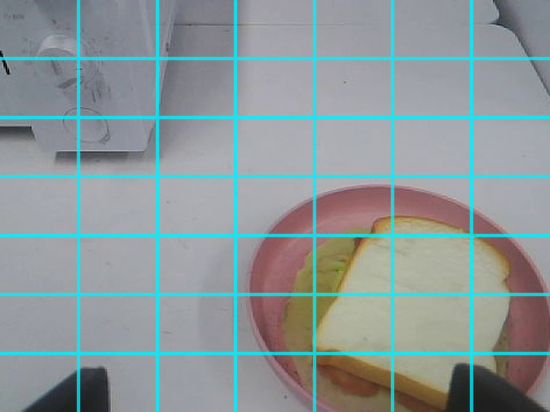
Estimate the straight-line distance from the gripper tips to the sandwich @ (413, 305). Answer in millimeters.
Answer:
265 mm.
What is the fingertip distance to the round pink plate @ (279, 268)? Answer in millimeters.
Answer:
323 mm.
